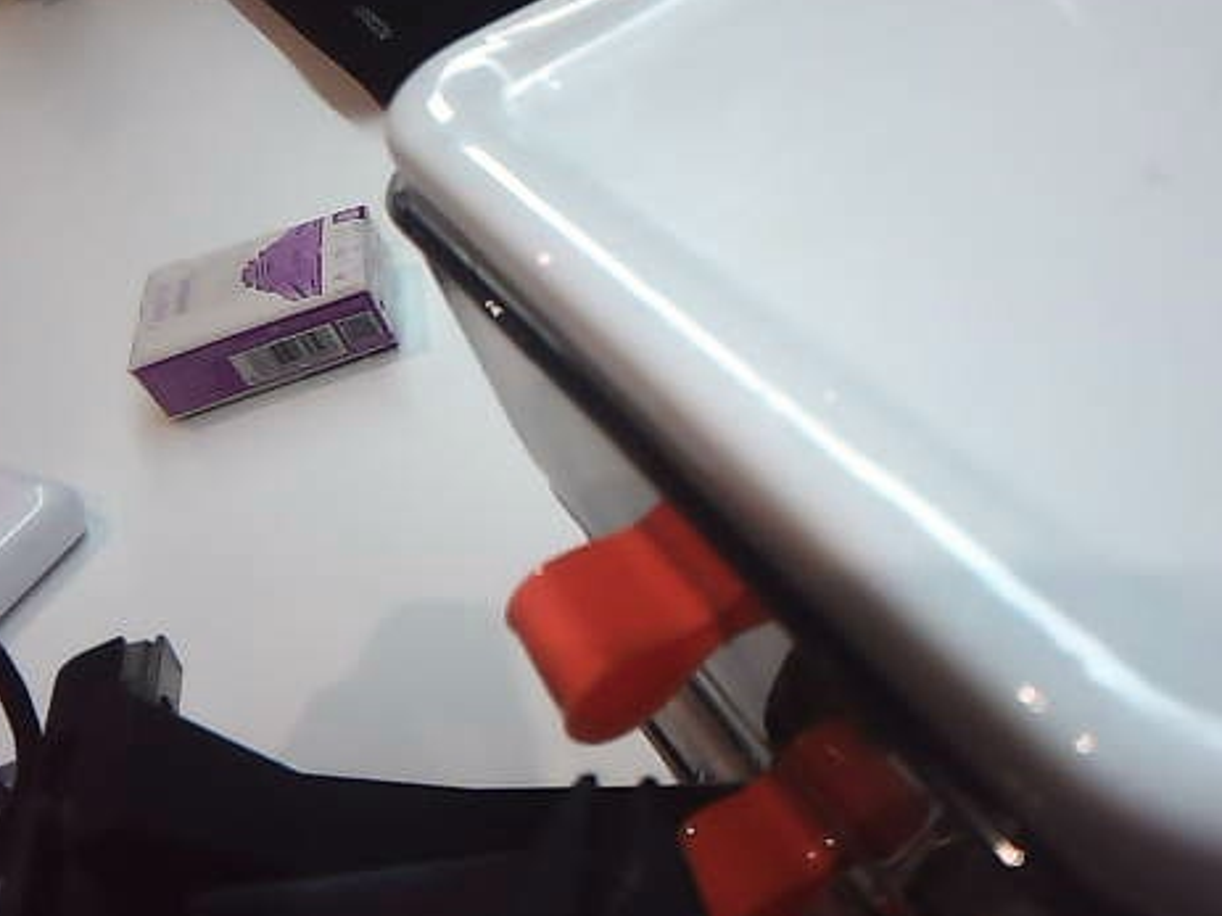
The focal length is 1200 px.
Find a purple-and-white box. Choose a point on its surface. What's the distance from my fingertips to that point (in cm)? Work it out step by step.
Where the fingertips would meet: pixel (620, 827), depth ≈ 9.6 cm
Purple-and-white box: pixel (262, 312), depth ≈ 36.4 cm
Ahead = object depth − fingertip depth = 36.4 − 9.6 = 26.8 cm
Right of the fingertips ≈ -13.3 cm
Down from the fingertips ≈ -5.1 cm
Straight-line distance = √(ahead² + right² + down²) = √(26.8² + (-13.3)² + (-5.1)²) = 30.4 cm
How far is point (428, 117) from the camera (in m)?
0.133
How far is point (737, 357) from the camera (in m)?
0.091
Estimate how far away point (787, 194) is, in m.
0.107
